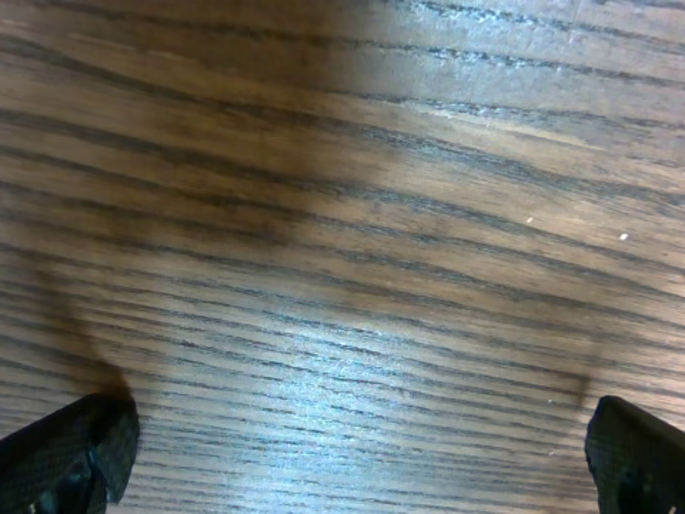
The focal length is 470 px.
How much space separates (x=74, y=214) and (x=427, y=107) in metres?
0.062

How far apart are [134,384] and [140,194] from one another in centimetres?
4.0

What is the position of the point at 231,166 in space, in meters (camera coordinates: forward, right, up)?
(0.077, -0.018, 0.015)

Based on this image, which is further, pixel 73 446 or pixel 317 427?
pixel 317 427

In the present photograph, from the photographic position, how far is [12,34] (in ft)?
0.225

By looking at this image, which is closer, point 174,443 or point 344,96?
point 344,96

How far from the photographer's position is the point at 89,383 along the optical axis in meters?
0.093

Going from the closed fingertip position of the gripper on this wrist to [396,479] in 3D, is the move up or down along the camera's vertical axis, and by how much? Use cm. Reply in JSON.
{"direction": "down", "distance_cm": 1.8}

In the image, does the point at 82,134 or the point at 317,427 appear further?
the point at 317,427

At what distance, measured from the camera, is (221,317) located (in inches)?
3.49

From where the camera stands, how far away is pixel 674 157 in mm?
81

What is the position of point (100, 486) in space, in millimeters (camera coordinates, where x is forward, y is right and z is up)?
(87, -46, -43)

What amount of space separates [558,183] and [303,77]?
4.8cm

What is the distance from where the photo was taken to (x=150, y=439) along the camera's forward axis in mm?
99

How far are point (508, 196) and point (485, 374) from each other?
0.127 feet

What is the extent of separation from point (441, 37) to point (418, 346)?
2.22 inches

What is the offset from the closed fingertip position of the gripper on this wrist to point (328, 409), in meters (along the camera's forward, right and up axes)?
(0.004, -0.002, 0.002)

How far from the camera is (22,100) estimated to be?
72 millimetres

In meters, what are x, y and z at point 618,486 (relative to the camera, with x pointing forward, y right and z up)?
(0.082, 0.050, -0.041)

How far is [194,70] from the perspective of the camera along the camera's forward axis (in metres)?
0.071

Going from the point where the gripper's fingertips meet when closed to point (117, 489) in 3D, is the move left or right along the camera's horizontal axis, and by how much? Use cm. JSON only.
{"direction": "left", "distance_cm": 4.5}

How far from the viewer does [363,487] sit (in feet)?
0.356

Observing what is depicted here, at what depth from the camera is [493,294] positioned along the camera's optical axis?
90 millimetres

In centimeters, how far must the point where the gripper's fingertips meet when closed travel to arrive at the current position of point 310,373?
1.2
